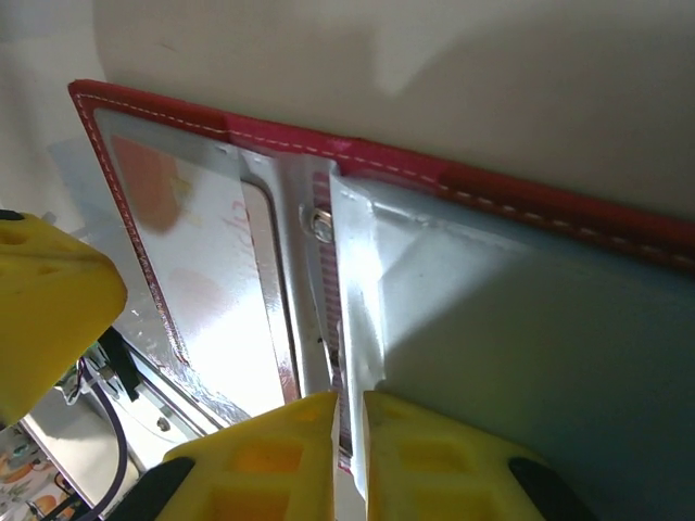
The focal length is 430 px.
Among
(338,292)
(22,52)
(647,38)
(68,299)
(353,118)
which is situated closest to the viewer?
(647,38)

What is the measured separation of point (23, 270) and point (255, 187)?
68 mm

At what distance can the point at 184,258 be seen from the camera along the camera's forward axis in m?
0.11

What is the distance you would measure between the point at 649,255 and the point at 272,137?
0.06 metres

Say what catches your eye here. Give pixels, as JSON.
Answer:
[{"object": "greyish clear sleeve", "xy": [364, 293]}]

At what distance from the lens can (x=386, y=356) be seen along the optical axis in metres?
0.08

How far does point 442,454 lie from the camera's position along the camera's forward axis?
71 millimetres

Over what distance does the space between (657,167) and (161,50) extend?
87 millimetres

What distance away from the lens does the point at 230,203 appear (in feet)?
0.28

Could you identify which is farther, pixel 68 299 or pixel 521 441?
pixel 68 299

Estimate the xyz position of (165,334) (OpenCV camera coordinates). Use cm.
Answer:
(-7.8, 3.2, 18.4)

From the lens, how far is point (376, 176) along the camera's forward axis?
64mm

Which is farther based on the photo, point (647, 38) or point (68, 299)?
point (68, 299)

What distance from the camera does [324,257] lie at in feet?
0.26

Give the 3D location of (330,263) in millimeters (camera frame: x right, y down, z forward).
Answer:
(-3, 0, 80)

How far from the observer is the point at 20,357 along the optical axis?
0.320 ft

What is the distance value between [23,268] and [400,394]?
0.10m

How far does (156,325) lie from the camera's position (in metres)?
0.18
